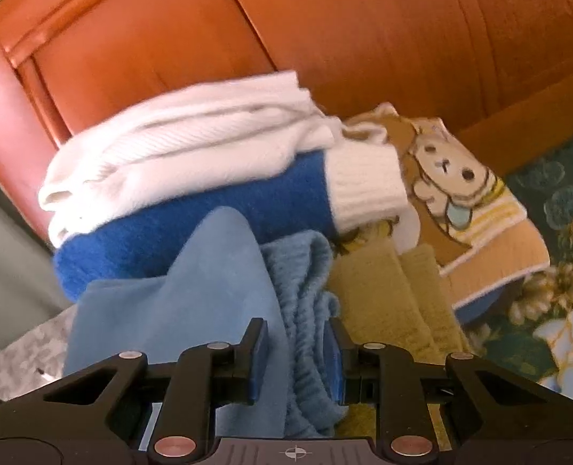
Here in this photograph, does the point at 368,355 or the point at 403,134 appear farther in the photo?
the point at 403,134

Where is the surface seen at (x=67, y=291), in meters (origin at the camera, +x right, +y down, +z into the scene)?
(-0.198, 0.053, 0.318)

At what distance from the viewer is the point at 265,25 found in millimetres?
426

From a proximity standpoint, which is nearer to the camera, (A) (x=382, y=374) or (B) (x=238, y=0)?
(A) (x=382, y=374)

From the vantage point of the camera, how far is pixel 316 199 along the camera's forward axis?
11.20 inches

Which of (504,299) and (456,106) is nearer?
(504,299)

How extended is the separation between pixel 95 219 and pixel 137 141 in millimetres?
73

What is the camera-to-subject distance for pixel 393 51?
45.4 centimetres

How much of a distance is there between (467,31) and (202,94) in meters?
0.371

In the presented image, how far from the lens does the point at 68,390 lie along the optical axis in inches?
2.80

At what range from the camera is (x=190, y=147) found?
297mm

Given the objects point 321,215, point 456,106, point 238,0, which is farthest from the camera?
point 456,106

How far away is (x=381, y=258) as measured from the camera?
0.749 feet

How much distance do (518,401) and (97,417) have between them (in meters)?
0.082

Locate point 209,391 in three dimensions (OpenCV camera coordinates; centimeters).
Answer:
(-1.6, 3.2, 7.6)

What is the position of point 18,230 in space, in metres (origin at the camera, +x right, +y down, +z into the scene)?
(-0.518, -0.006, 0.643)

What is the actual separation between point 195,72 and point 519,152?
0.510 meters

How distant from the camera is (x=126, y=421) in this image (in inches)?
2.77

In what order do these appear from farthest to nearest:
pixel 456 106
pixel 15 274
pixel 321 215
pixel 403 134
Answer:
pixel 15 274
pixel 456 106
pixel 403 134
pixel 321 215

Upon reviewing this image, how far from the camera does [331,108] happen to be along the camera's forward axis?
47.7 centimetres

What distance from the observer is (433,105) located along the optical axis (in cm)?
50.0

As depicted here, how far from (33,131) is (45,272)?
1.256 ft

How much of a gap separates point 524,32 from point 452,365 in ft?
1.931
